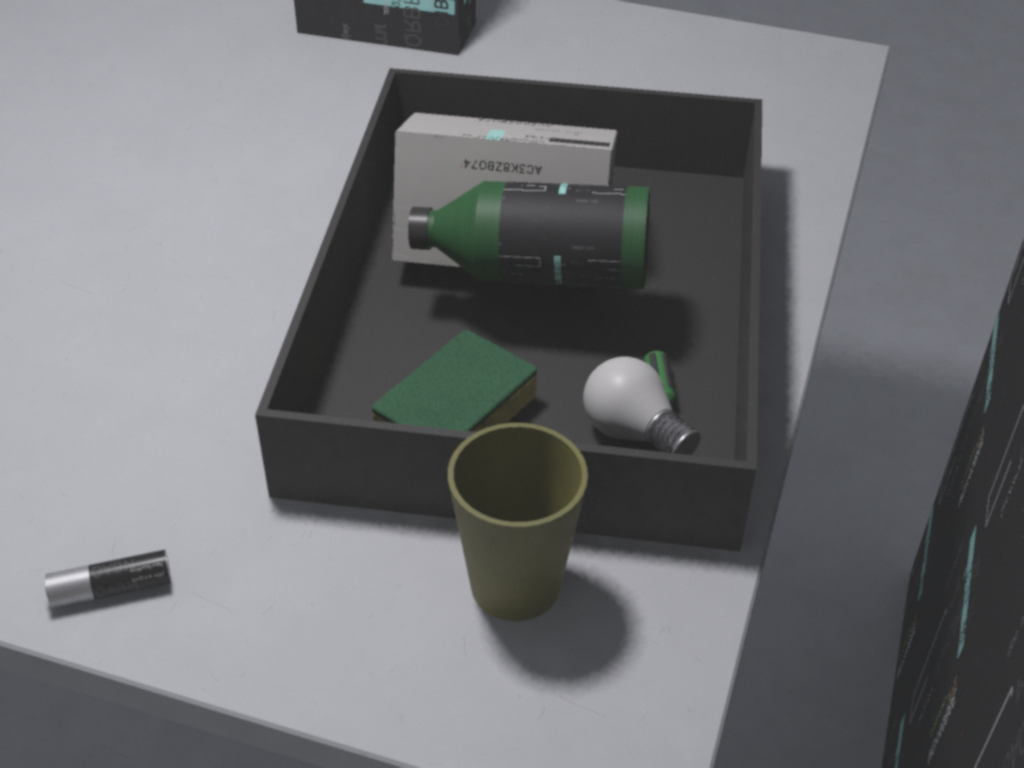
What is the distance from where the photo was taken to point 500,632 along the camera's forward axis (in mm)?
804

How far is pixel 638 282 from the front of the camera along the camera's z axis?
36.49 inches

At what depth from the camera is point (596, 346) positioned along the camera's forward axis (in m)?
0.980

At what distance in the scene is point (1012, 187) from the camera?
238.6 cm

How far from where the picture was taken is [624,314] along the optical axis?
100.5 cm

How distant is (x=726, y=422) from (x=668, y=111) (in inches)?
11.72

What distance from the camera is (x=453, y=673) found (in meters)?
0.784

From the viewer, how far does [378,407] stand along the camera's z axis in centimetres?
88.8

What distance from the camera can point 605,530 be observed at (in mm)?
854

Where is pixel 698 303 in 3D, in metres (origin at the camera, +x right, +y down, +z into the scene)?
(0.138, -0.060, 1.015)

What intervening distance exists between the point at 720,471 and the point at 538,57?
592mm

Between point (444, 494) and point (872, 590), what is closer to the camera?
point (444, 494)

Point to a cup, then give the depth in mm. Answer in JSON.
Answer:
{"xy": [516, 491], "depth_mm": 815}

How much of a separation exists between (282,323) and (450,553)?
0.816 ft

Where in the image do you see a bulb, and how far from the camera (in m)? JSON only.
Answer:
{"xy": [636, 407], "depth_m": 0.876}

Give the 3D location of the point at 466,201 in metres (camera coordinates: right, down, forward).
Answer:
(-0.031, -0.124, 0.933)

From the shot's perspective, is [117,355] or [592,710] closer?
[592,710]

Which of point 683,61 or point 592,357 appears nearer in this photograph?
point 592,357

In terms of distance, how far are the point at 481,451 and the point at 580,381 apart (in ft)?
0.599
